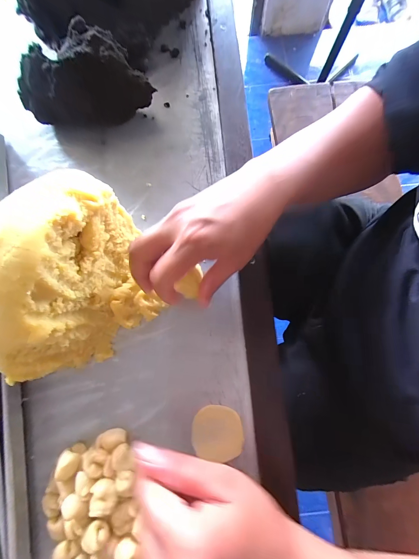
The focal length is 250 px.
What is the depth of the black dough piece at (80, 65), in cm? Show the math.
Edges: (18, 89), (156, 89)
Real size ≈ 16.9 cm
Apparent size = 156 - 18 = 138 px
Distance from the camera = focal length × real size / apparent size = 250 × 16.9 / 138 = 30.6 cm
